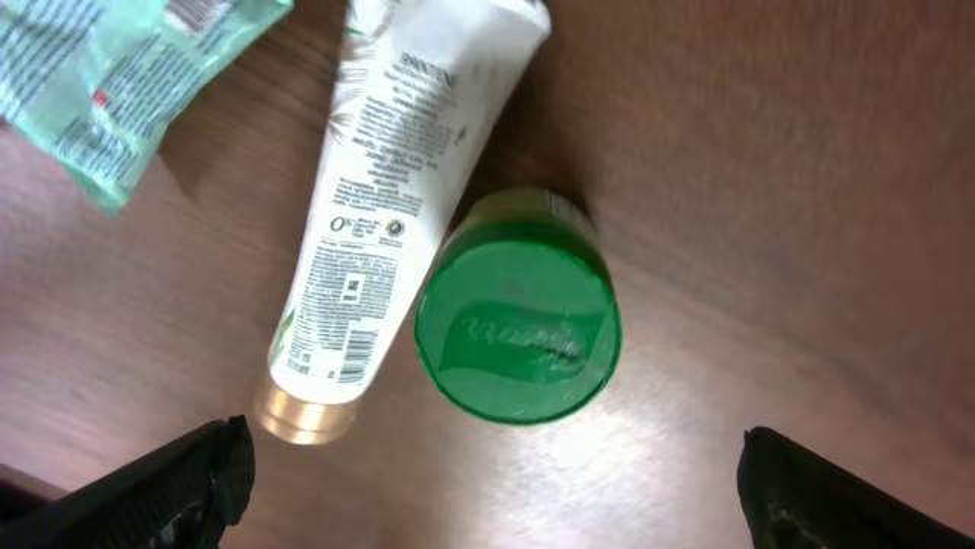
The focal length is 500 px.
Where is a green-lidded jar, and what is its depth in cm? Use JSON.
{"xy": [520, 333], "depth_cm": 15.5}
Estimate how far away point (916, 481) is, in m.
0.25
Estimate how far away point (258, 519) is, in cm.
31.6
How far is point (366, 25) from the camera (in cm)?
17.2
